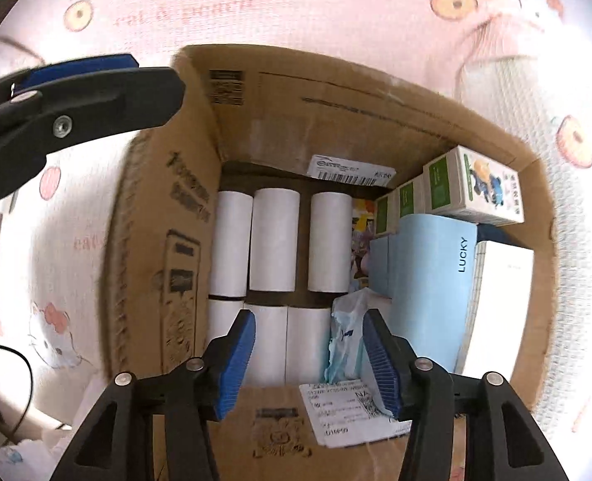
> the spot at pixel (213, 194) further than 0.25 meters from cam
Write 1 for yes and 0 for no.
0
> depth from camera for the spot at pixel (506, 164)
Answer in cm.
roughly 16.3 centimeters
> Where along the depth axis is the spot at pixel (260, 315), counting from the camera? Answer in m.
roughly 0.230 meters
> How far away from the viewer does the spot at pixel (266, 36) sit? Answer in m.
roughly 0.284 meters
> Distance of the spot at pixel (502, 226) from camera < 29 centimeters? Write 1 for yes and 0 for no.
1
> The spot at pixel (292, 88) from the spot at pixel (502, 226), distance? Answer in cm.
roughly 20.1 centimeters
